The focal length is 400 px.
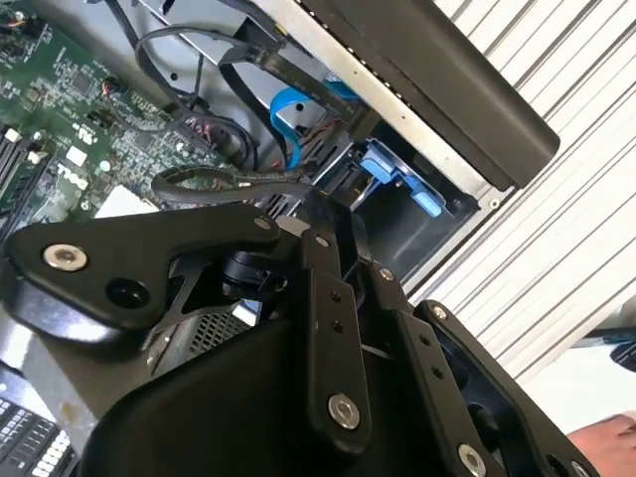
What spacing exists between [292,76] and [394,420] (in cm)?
12.2

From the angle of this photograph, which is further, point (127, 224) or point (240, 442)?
point (127, 224)

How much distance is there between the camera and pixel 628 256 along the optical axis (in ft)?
1.253

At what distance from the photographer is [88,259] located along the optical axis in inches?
2.87

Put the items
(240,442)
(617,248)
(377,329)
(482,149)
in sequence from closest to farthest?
(240,442), (377,329), (482,149), (617,248)

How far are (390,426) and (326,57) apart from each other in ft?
0.465

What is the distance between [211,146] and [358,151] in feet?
0.546

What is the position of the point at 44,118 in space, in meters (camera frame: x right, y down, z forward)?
(-0.218, -0.094, 0.311)

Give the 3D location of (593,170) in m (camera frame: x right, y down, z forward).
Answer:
(0.247, -0.059, 0.347)

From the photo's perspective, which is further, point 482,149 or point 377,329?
point 482,149

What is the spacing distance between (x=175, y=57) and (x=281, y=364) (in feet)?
0.985

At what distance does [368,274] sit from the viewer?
0.128 m

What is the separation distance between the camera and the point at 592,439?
23.88 inches

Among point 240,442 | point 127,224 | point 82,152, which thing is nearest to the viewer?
point 240,442

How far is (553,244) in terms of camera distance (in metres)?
0.376

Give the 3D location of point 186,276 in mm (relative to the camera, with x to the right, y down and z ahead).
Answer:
(-32, 10, 96)

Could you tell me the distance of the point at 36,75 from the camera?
0.301 meters

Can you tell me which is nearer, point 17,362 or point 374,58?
point 17,362

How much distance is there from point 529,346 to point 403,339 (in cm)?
40.1

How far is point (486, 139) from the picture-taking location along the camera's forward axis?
176 millimetres

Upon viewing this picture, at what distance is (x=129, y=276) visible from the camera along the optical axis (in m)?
0.074

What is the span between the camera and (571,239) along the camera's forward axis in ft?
1.226

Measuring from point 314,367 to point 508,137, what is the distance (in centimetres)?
15.3
